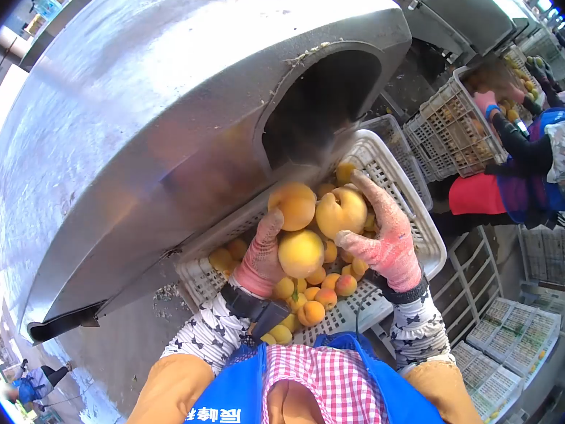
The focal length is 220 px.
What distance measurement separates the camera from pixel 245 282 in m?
0.29

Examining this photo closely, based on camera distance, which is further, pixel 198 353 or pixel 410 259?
pixel 198 353

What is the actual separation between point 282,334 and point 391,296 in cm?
33.8

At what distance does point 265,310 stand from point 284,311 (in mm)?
28

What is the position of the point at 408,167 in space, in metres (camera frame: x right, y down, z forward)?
(0.696, -0.248, 1.073)

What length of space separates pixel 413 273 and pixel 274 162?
10.28 inches

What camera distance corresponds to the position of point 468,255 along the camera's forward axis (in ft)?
4.36

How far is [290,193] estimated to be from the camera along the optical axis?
26.2 cm

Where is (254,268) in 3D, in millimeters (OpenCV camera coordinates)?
(-38, 75, 292)

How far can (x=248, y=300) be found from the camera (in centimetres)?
29.7

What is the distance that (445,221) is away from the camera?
160.4 cm

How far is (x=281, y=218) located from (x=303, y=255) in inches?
2.16

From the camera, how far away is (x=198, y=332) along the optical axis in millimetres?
279

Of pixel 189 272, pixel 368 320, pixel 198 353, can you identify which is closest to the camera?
pixel 198 353

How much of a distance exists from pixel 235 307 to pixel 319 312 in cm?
30.1

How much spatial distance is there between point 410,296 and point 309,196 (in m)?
0.19

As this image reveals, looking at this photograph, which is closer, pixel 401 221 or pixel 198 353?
pixel 401 221

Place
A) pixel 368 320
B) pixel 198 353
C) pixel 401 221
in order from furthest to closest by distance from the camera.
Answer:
pixel 368 320 → pixel 198 353 → pixel 401 221

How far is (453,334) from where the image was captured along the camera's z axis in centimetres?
117.4

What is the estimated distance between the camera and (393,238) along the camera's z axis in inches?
9.50

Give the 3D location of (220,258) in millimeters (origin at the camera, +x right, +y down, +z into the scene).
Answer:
(-173, 129, 593)

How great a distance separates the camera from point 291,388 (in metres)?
0.18
